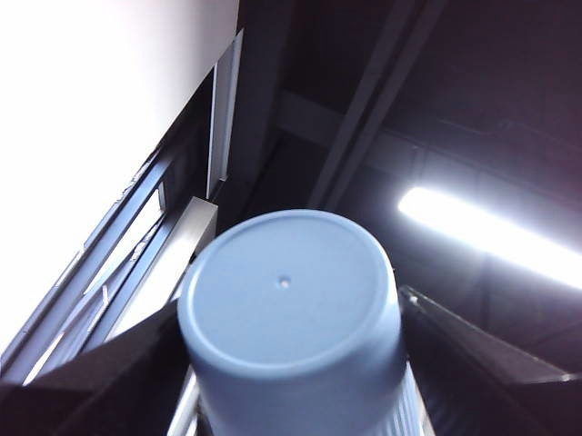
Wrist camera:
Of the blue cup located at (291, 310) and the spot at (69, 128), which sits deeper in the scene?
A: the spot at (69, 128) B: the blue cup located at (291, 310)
A: the spot at (69, 128)
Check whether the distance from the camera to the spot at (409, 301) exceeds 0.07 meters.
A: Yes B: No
A: Yes
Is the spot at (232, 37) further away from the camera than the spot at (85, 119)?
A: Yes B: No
A: Yes
